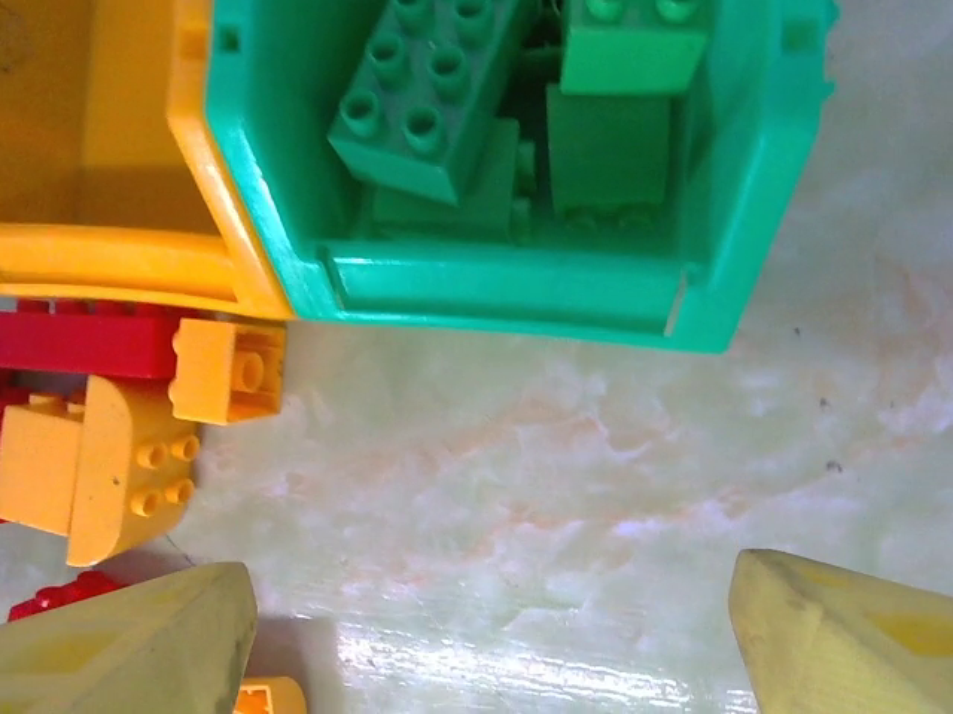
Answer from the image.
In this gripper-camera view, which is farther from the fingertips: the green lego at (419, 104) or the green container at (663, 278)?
green lego

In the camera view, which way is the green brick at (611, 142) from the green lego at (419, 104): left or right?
right

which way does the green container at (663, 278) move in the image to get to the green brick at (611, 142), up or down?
up

